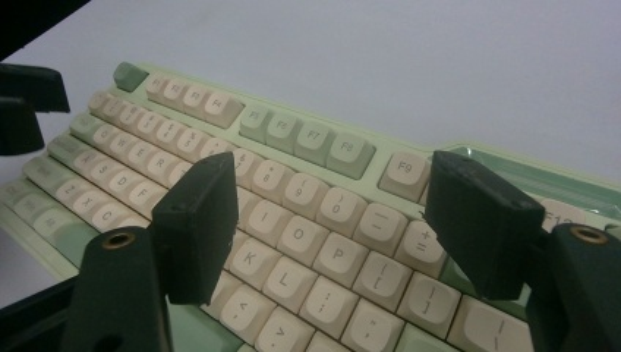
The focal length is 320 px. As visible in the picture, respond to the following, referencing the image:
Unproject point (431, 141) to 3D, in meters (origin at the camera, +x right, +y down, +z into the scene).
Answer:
(0.072, -0.020, 0.187)

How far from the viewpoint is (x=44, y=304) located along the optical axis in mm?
62

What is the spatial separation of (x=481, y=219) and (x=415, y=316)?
52 mm

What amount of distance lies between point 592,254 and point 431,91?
16.6cm

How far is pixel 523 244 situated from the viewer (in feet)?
0.230

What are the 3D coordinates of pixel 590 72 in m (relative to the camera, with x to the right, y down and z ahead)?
(0.170, -0.062, 0.191)

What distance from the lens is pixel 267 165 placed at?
6.10 inches

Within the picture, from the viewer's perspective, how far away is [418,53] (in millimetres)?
231

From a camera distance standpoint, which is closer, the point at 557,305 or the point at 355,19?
the point at 557,305

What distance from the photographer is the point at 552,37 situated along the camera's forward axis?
0.213 metres

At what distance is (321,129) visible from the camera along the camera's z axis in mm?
155

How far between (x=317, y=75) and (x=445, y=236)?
0.178 metres

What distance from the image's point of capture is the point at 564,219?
10.5 centimetres

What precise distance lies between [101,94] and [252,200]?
0.496 feet

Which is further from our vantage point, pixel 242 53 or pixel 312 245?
pixel 242 53

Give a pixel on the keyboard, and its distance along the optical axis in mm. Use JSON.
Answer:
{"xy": [308, 135], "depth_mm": 156}

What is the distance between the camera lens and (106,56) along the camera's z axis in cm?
31.8

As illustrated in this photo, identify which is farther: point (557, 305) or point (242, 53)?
point (242, 53)
